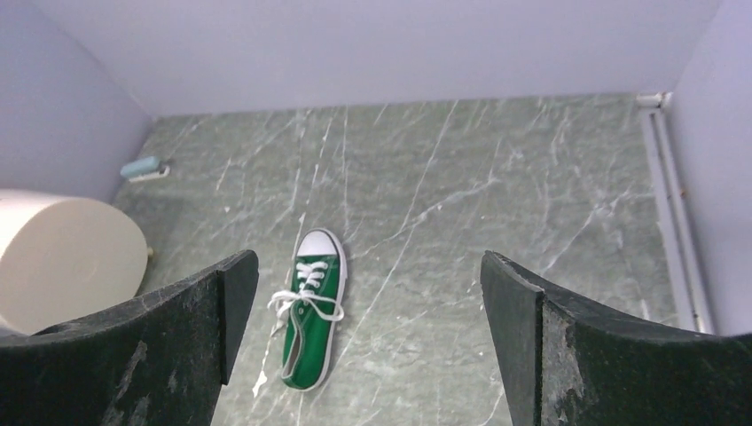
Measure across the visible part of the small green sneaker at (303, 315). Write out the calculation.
Real size ≈ 24.2 cm
Endpoints: (284, 382), (329, 231)
Size in pixels = √((329 - 284)² + (382 - 231)²) = 158 px
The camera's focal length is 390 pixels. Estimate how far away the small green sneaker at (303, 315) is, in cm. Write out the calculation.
Distance from the camera = focal length × real size / size in pixels = 390 × 24.2 / 158 = 59.7 cm
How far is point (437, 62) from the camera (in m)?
0.726
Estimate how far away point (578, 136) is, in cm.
68.9
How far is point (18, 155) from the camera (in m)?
0.738
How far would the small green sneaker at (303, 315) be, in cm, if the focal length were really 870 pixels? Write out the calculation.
Distance from the camera = focal length × real size / size in pixels = 870 × 24.2 / 158 = 133.3 cm
